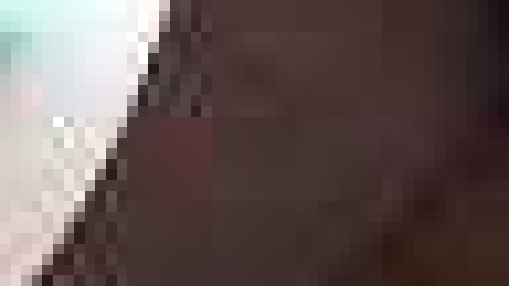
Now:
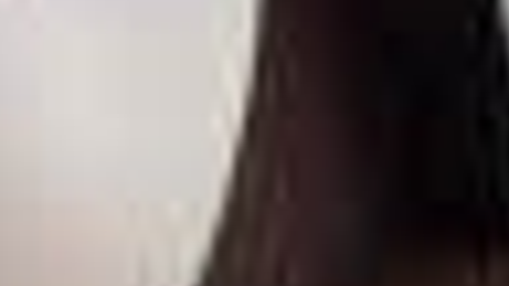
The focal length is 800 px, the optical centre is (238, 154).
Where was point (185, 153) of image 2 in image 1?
out of view
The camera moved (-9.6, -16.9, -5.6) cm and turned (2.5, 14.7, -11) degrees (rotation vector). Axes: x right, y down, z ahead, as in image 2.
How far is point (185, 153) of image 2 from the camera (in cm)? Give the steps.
In image 1: out of view, so can't triangulate
Depth by eye: about 47.0 cm
